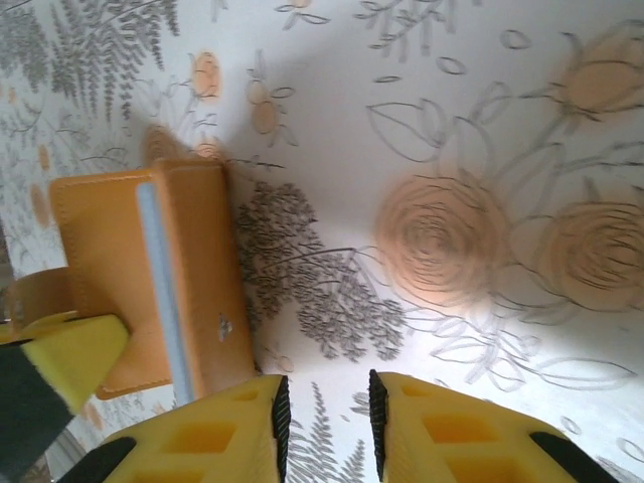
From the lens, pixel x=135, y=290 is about 17.8 cm away.
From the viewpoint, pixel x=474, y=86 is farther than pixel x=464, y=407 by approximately 2.6 cm.
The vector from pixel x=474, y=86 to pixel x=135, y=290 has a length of 16.0 cm.
